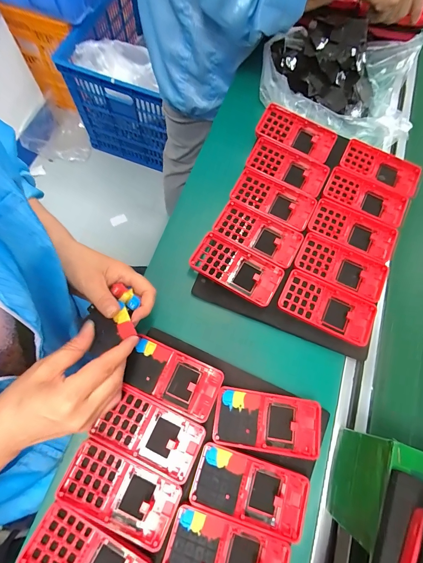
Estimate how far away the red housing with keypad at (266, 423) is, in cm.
33.0
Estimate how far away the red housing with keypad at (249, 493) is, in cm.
30.7
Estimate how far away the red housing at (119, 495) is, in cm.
30.3
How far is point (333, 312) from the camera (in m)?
0.372
